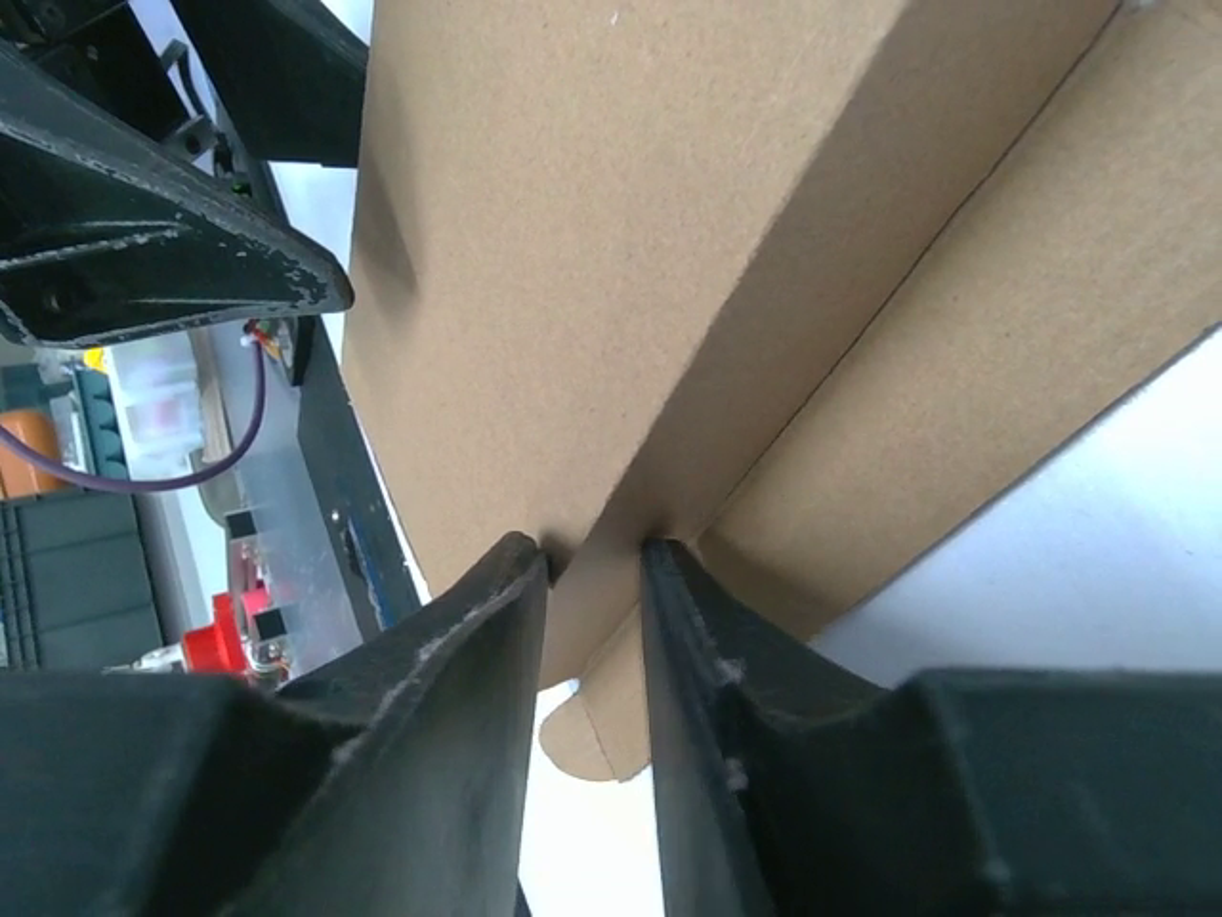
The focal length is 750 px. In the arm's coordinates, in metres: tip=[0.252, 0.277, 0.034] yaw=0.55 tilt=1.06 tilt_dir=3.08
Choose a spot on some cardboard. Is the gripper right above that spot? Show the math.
Cardboard: at (638, 214)
Spot straight below the gripper: (593, 546)
Gap right in the image ≈ 0.024 m
Gap up in the image ≈ 0.064 m
Image right, in the arm's axes = (cos(yaw), sin(yaw)) = (cos(0.55), sin(0.55)) = (0.853, 0.523)
Image up, in the arm's axes = (-sin(yaw), cos(yaw)) = (-0.523, 0.853)
Move = gap right * image right + gap up * image up = 0.024 * (0.853, 0.523) + 0.064 * (-0.523, 0.853) = (-0.013, 0.067) m
New position = tip + move = (0.252, 0.277) + (-0.013, 0.067) = (0.239, 0.344) m
Distance to move = sqrt((-0.013)^2 + 0.067^2) = 0.068 m
Lined up (within 0.02 m)? 0.068 >= 0.02, so no
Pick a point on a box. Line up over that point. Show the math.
Box: at (669, 247)
Spot straight below the gripper: (593, 546)
Gap right in the image ≈ 0.030 m
Gap up in the image ≈ 0.060 m
Image right, in the arm's axes = (cos(yaw), sin(yaw)) = (cos(0.55), sin(0.55)) = (0.853, 0.523)
Image up, in the arm's axes = (-sin(yaw), cos(yaw)) = (-0.523, 0.853)
Move = gap right * image right + gap up * image up = 0.030 * (0.853, 0.523) + 0.060 * (-0.523, 0.853) = (-0.006, 0.067) m
New position = tip + move = (0.252, 0.277) + (-0.006, 0.067) = (0.246, 0.344) m
Distance to move = sqrt((-0.006)^2 + 0.067^2) = 0.067 m
Lined up before the move (within 0.02 m)? 0.067 >= 0.02, so no
